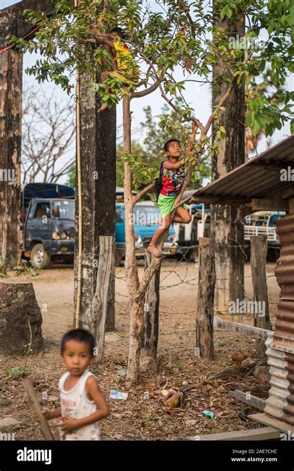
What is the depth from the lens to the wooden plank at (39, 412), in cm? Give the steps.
Opposite edges: (24, 376), (49, 440)
True size across the view ≈ 40.3 cm
Size in pixels = sqrt((49 - 24)^2 + (440 - 376)^2) = 69 px
Focal length ≈ 570 px
Depth = focal length * true size / size in pixels = 570 * 40.3 / 69 = 332.9 cm
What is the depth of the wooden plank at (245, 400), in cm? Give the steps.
Opposite edges: (229, 390), (264, 407)
True size across the view ≈ 36.9 cm
Size in pixels = sqrt((264 - 229)^2 + (407 - 390)^2) = 39 px
Depth = focal length * true size / size in pixels = 570 * 36.9 / 39 = 539.3 cm
